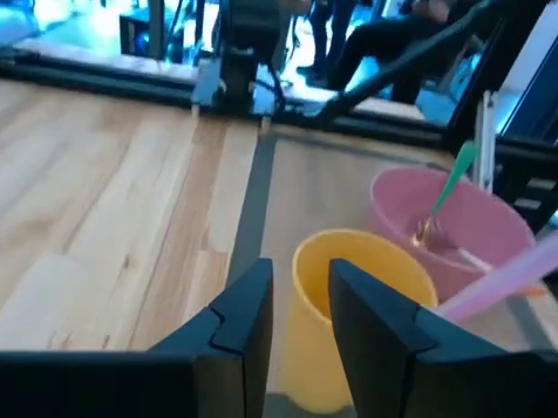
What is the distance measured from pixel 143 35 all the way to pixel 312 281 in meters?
2.550

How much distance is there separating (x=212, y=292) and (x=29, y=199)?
8.41 inches

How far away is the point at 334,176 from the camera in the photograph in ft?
1.669

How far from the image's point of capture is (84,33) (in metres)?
2.966

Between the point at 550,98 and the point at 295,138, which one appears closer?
the point at 295,138

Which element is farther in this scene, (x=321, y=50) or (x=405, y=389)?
(x=321, y=50)

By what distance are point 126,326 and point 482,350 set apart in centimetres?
27.6

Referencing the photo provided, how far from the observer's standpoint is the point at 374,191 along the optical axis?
37.2cm

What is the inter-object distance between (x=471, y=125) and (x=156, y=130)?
474 mm

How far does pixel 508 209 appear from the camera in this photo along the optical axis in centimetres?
37.3

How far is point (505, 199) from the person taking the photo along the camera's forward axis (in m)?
0.672

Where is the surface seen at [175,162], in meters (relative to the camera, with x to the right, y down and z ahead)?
(-0.129, -0.058, 0.468)

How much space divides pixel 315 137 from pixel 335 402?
418 millimetres

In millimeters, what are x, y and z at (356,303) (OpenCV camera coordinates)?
(17, 20, 81)

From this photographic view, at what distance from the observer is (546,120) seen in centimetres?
239.8

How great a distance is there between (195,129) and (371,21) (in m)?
2.207

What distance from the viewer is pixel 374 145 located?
1.974 ft

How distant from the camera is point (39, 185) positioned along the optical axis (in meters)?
0.388

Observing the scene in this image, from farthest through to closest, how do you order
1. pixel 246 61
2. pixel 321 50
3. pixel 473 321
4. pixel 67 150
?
pixel 321 50
pixel 246 61
pixel 67 150
pixel 473 321

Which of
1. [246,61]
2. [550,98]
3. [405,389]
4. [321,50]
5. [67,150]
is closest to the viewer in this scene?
[405,389]

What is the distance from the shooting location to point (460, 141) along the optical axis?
0.612m

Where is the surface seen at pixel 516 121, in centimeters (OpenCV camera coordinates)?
(162.9, -60.4, 263.5)

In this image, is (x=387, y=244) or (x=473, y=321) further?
(x=473, y=321)
